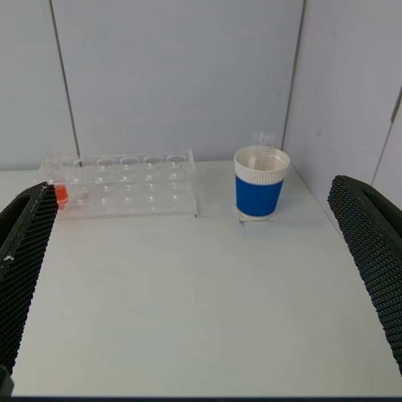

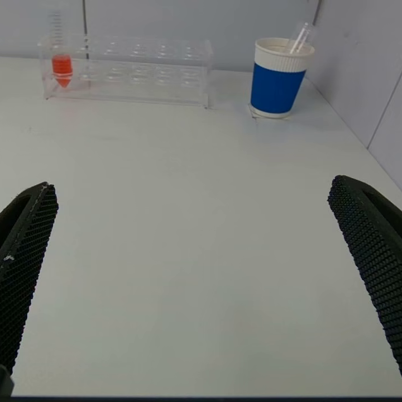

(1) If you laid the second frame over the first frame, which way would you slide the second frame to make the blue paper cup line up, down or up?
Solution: down
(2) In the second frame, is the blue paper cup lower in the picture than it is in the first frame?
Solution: no
